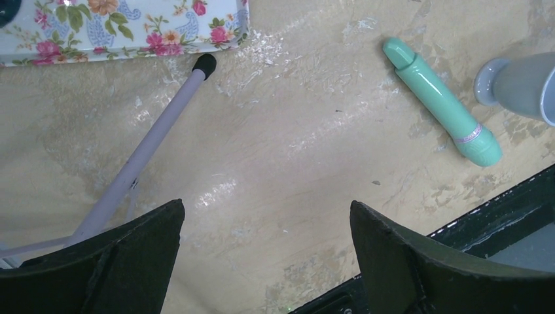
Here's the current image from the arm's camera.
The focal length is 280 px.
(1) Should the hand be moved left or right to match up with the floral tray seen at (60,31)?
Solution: left
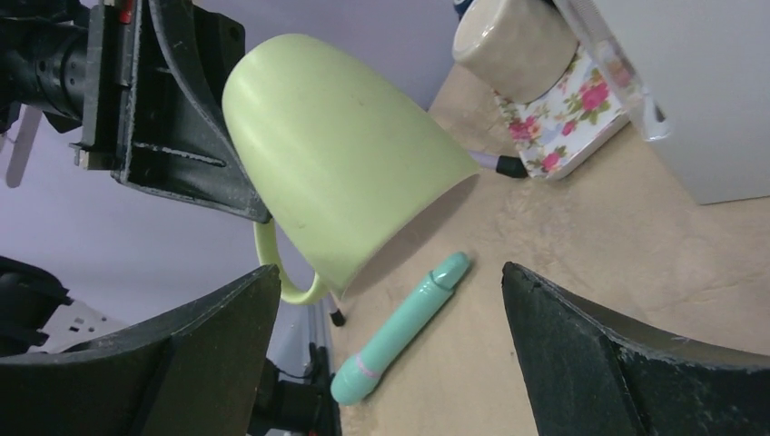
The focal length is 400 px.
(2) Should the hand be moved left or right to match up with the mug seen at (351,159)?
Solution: left
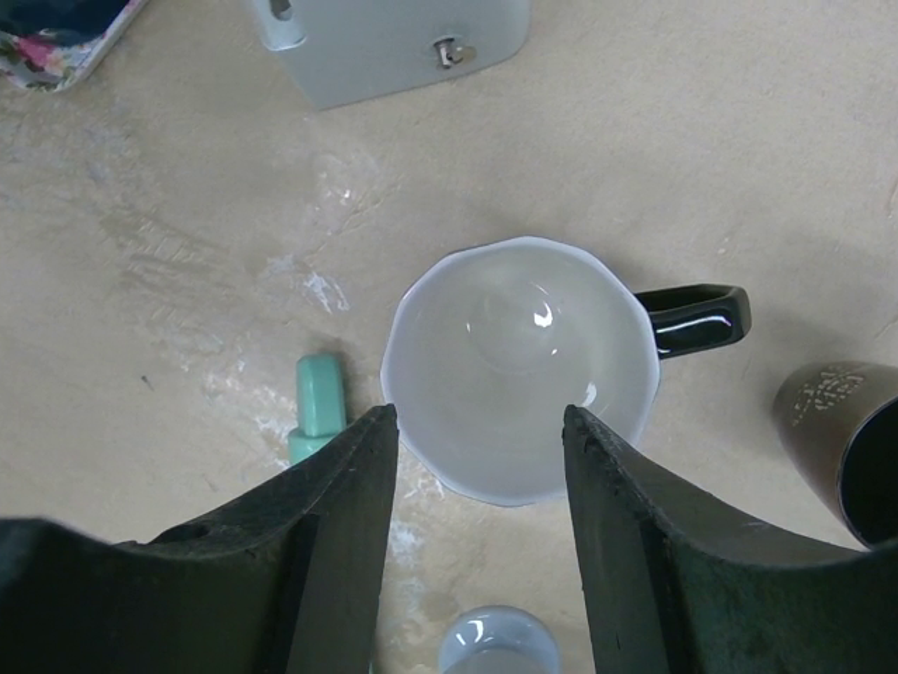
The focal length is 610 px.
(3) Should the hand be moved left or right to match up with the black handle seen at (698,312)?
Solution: right
